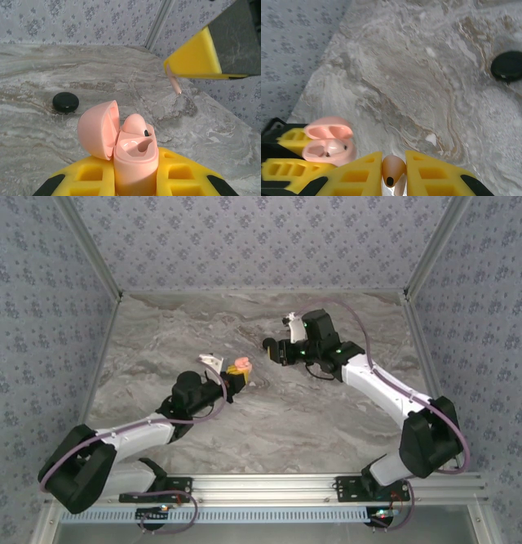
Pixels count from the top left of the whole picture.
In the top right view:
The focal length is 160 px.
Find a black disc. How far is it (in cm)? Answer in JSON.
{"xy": [508, 65], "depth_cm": 23.2}
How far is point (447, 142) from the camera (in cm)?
26.4
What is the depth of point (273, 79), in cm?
57.4
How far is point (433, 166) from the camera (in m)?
0.071
